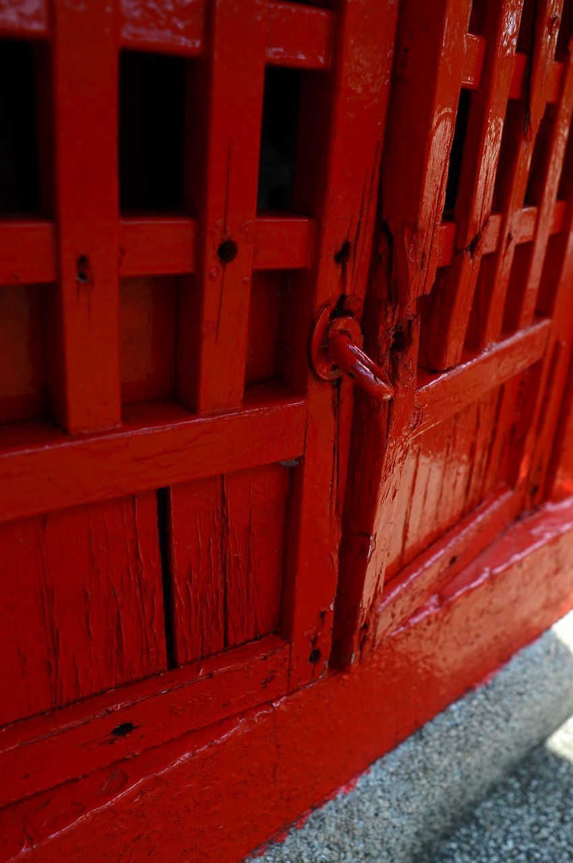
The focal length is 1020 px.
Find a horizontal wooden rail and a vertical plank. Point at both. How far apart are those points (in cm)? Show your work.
Horizontal wooden rail: pixel (443, 559), depth ≈ 113.3 cm
Vertical plank: pixel (228, 559), depth ≈ 88.1 cm
Difference across the image ≈ 22.8 cm
Depth difference = 113.3 - 88.1 = 25.2 cm
Distance = sqrt(difference across the image^2 + depth difference^2) = sqrt(22.8^2 + 25.2^2) = 34.0 cm
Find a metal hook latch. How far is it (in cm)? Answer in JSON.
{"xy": [346, 354], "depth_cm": 82.0}
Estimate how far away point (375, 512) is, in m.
0.931
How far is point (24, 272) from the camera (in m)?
0.683
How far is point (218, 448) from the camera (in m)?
0.810
